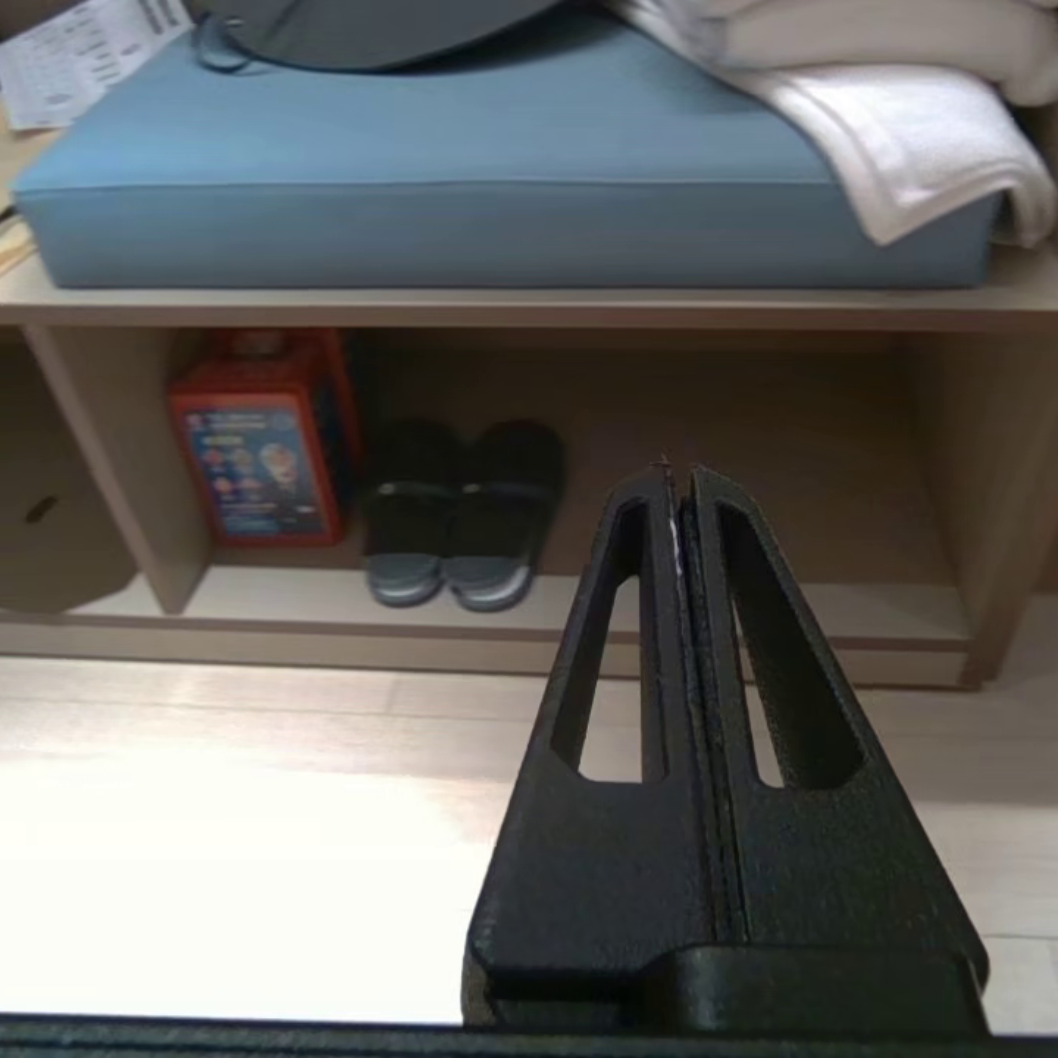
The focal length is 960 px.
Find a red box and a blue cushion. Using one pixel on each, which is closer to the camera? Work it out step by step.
Red box: at (268, 431), depth ≈ 93.4 cm
Blue cushion: at (541, 163), depth ≈ 67.6 cm
Depths: 67.6 < 93.4
Closer to the camera: blue cushion
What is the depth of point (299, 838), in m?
0.86
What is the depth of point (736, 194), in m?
0.67
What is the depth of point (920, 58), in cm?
70.6
